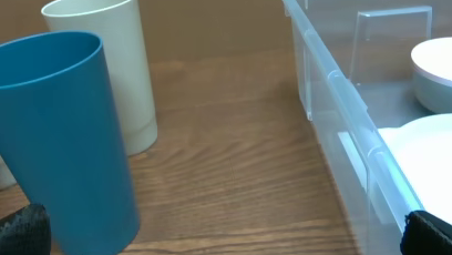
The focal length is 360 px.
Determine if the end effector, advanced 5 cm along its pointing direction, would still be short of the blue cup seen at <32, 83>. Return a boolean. True
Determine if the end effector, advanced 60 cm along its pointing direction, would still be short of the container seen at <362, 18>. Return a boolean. False
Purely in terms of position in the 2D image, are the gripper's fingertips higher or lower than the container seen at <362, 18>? Lower.
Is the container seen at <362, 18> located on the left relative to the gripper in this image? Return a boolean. False
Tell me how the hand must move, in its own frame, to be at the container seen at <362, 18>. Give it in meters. Right: 0.160 m, down: 0.035 m and forward: 0.361 m.
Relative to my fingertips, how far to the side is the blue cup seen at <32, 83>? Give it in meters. Left: 0.109 m.
